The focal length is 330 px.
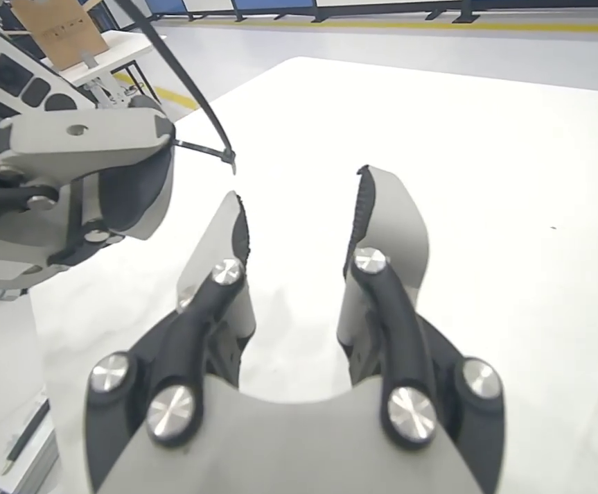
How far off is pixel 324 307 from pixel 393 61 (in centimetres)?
206.5

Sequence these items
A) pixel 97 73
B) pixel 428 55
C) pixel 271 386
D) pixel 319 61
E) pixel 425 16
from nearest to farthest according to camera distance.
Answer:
pixel 271 386
pixel 319 61
pixel 97 73
pixel 428 55
pixel 425 16

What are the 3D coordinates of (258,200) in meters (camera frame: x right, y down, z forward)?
(-0.043, -0.055, 0.352)

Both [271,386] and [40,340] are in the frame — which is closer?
[271,386]

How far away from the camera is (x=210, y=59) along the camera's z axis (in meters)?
2.671

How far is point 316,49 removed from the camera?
2211 mm

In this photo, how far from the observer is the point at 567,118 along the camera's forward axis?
1.009 feet

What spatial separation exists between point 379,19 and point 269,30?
109.6 cm

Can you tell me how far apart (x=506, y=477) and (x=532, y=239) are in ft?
0.526

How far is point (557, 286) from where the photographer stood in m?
0.220

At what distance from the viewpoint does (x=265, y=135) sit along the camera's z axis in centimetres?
43.4

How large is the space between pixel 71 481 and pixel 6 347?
1.393m

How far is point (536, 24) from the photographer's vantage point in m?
1.630

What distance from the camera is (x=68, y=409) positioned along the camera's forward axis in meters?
0.255

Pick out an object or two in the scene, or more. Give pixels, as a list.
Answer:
- zip tie [201,150]

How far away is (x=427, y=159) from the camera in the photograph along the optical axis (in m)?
0.325

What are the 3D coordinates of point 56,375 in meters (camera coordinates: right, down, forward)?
(-0.198, 0.102, 0.274)

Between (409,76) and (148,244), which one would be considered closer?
(148,244)
